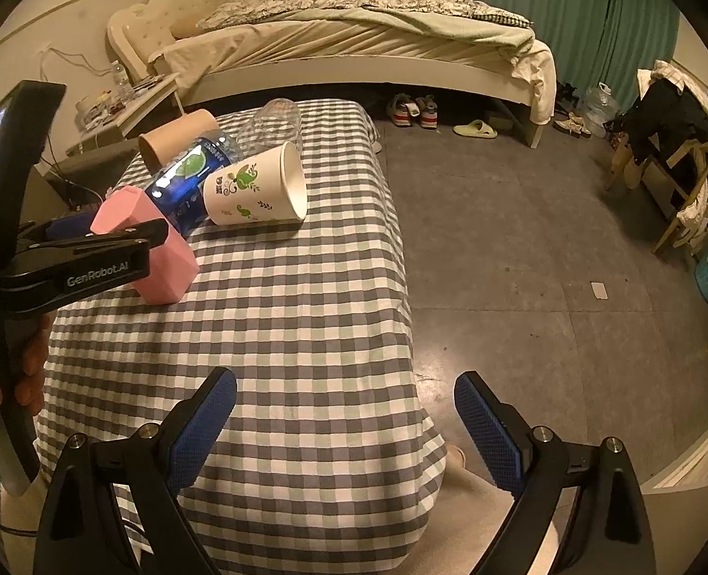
Determine whether the floor at (535, 256) is positioned farther from the camera than point (343, 345).
A: Yes
B: No
-> A
Camera-to-point (511, 188) range?
A: 1638 mm
B: 1050 mm
-> B
From where this photo was taken, how far away is point (319, 392)?
A: 476 mm
B: 295 mm
C: 183 mm
-> C
Camera-to-point (404, 230) range?
A: 3839 mm
B: 922 mm
C: 1881 mm
-> B
Tell me the distance from the viewpoint to point (371, 169).
A: 302 mm
B: 521 mm
C: 1547 mm
D: 898 mm
-> A
I'd like the distance from the camera to point (223, 483).
A: 291 mm
B: 148 mm
-> B
